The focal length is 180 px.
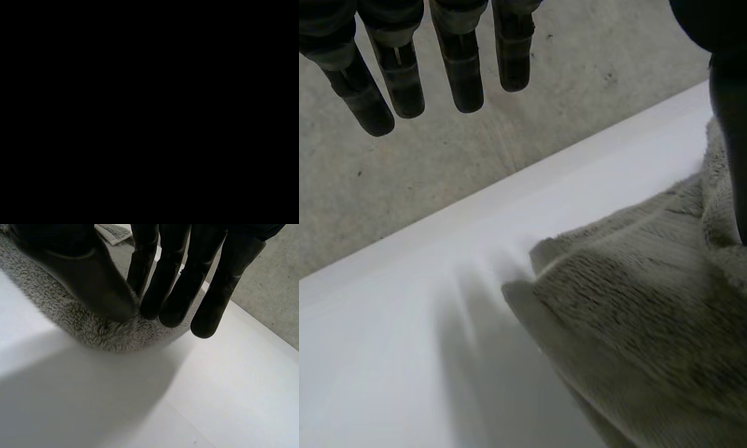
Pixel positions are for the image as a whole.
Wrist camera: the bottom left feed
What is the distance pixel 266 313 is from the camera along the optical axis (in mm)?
552

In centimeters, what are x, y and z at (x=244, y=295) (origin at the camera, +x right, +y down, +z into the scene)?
(30.0, -11.9, 56.7)

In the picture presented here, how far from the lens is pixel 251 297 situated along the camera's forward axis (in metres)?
0.56

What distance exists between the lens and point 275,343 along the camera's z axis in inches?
18.15

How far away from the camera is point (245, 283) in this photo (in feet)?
1.83

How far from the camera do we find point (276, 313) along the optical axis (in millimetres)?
538

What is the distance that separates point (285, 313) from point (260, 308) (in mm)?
65

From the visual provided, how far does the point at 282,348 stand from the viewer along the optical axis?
451 mm

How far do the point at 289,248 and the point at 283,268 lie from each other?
0.160 ft

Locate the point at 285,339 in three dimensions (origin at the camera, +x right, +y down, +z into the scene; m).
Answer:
(0.413, 0.015, 0.548)

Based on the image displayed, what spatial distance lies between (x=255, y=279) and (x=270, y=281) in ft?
0.13

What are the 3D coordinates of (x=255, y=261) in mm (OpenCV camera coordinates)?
(311, -212, 526)

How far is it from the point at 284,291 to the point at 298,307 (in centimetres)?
5.7

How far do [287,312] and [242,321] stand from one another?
179mm

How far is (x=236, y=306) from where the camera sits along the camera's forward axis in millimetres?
554

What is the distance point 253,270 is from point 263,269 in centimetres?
2.3

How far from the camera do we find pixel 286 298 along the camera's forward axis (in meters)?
0.52

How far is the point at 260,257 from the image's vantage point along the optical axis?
0.52 metres
